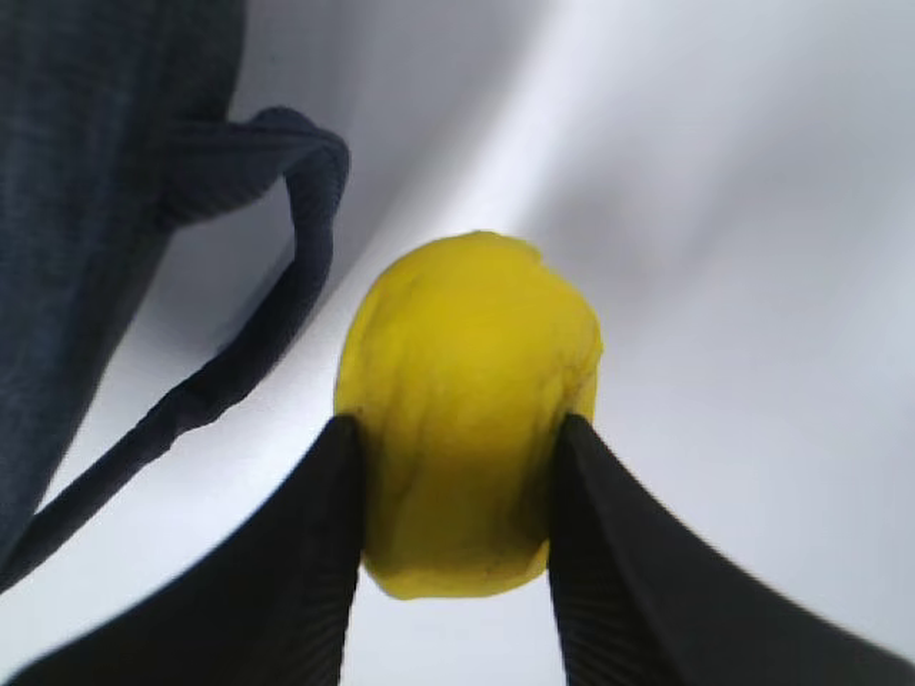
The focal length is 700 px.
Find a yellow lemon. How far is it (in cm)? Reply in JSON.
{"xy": [472, 350], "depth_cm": 10.8}
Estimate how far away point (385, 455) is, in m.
0.11
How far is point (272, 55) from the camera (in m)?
0.21
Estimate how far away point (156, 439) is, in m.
0.21
